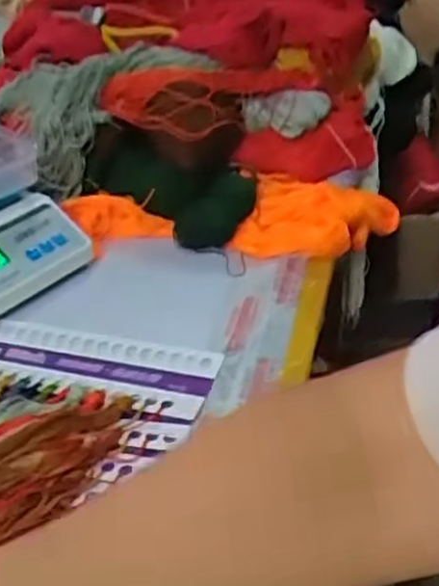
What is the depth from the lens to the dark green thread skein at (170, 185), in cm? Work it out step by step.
Edge pixels: (85, 185), (256, 185)
Physical span across the view ≈ 18.4 cm
Span in the image = 256 - 85 = 171 px
Focal length ≈ 730 px
Depth = focal length * physical span / span in the image = 730 * 18.4 / 171 = 78.5 cm
